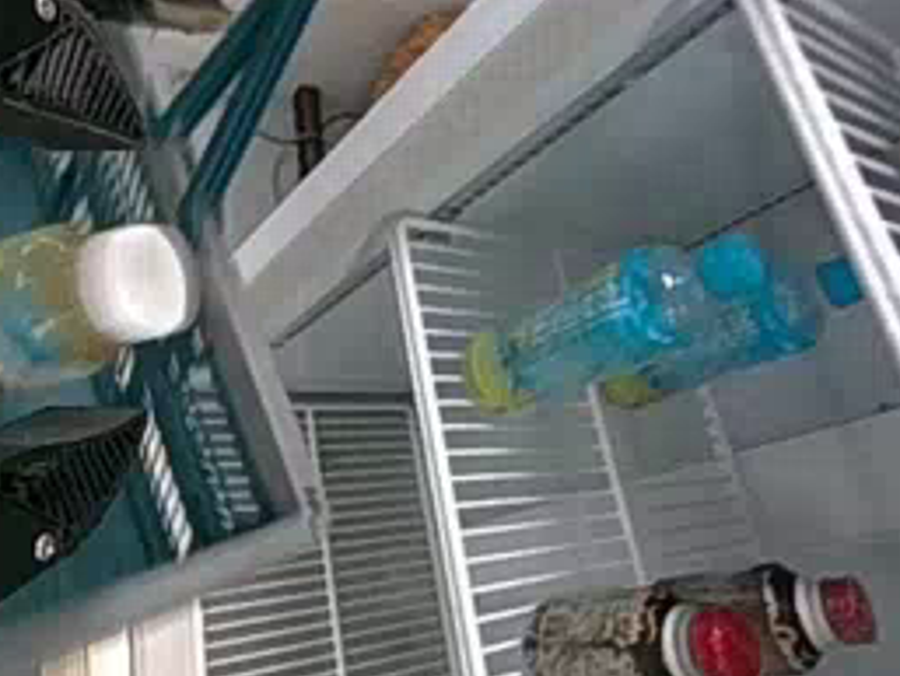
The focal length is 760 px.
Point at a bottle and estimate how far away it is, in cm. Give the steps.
Location: (621, 642)
Edge pixels: (523, 642), (758, 642)
Apparent size = 758 - 523 = 235 px
Real size ~ 13.4 cm
Distance = focal length * real size / apparent size = 760 * 13.4 / 235 = 43.3 cm
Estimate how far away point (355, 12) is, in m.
1.428
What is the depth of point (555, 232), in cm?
64.4
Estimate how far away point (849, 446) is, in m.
0.617
